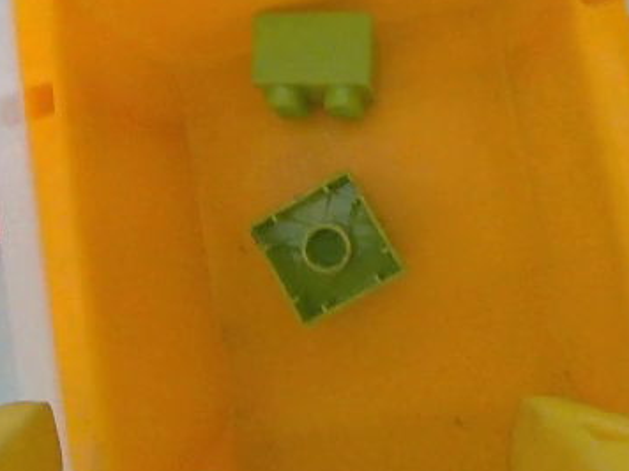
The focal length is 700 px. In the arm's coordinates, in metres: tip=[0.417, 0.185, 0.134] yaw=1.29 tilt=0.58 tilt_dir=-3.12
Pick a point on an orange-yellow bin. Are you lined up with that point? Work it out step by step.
Orange-yellow bin: pixel (262, 454)
Where the gripper would land: (356, 330)
Offset right in the picture ≈ -0.029 m
Offset up in the picture ≈ -0.037 m
Picture right, in the arm's axes = (cos(yaw), sin(yaw)) = (cos(1.29), sin(1.29)) = (0.277, 0.961)
Picture up, in the arm's axes = (-sin(yaw), cos(yaw)) = (-0.961, 0.277)
Move = offset right × picture right + offset up × picture up = -0.029 × (0.277, 0.961) + (-0.037) × (-0.961, 0.277) = (0.028, -0.038) m
Target = tip + move = (0.417, 0.185) + (0.028, -0.038) = (0.445, 0.147) m
Distance to move = √(0.028² + (-0.038)²) = 0.047 m
Lined up (within 0.02 m)? 0.047 ≥ 0.02, so no
